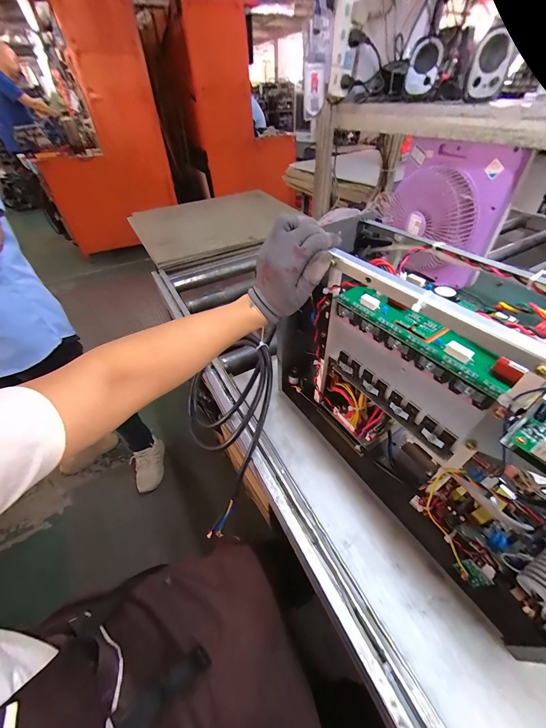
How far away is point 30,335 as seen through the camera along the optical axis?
649mm

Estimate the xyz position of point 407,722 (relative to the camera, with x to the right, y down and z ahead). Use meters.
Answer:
(0.132, 0.350, 0.267)

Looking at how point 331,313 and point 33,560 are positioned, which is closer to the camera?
point 331,313

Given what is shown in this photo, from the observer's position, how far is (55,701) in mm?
185

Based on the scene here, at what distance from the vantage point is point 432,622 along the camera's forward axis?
31.1cm

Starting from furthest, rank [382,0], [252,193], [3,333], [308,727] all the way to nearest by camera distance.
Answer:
[252,193] > [382,0] > [3,333] > [308,727]

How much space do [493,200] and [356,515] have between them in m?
0.753

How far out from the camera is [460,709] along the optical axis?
0.270m

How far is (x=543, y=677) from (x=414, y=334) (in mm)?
369

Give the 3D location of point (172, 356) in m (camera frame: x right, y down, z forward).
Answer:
(-0.117, -0.009, 0.318)

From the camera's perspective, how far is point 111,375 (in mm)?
283

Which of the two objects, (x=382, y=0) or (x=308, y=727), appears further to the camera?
(x=382, y=0)

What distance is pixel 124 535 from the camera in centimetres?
113.0

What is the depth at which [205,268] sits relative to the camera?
1.047 m

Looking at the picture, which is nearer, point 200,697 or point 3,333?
point 200,697

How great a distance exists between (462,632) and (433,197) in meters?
0.884

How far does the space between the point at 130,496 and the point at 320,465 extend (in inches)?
43.48

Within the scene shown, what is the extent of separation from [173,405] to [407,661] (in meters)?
1.247

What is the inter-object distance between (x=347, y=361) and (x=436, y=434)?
144mm

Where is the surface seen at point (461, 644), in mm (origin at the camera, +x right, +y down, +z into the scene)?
(206, 307, 299)

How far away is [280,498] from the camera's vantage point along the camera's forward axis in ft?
1.361

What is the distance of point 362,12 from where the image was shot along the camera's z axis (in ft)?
2.434

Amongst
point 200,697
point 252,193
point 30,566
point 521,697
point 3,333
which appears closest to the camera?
point 521,697
